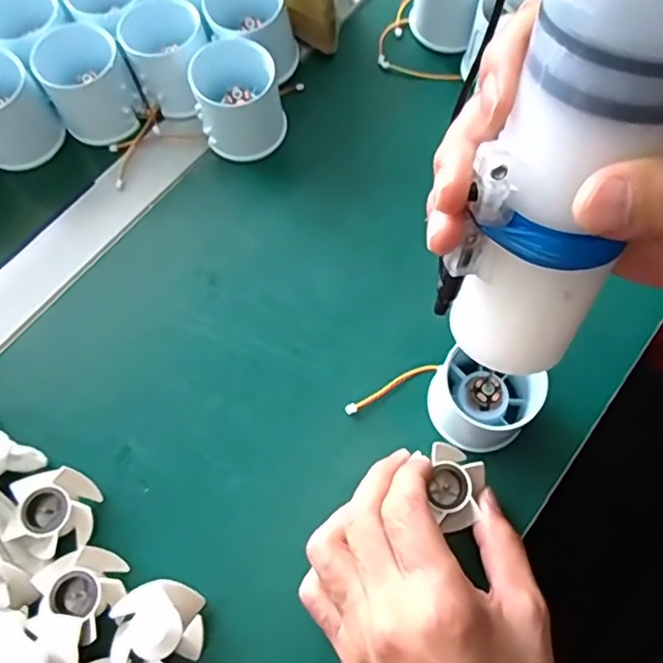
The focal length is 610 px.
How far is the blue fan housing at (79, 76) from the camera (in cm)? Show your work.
Edge pixels: (55, 27), (123, 139)
Actual span ≈ 8.5 cm
Apparent span = √((123 - 55)² + (139 - 27)²) = 131 px
Depth = focal length · actual span / apparent span = 610 · 8.5 / 131 = 39.6 cm
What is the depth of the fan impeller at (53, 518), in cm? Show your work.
Edge pixels: (13, 496), (103, 496)
Actual span ≈ 4.6 cm
Apparent span = 103 - 13 = 90 px
Depth = focal length · actual span / apparent span = 610 · 4.6 / 90 = 31.2 cm
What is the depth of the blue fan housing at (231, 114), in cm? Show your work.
Edge pixels: (223, 39), (251, 161)
Actual span ≈ 8.0 cm
Apparent span = √((251 - 223)² + (161 - 39)²) = 125 px
Depth = focal length · actual span / apparent span = 610 · 8.0 / 125 = 39.0 cm
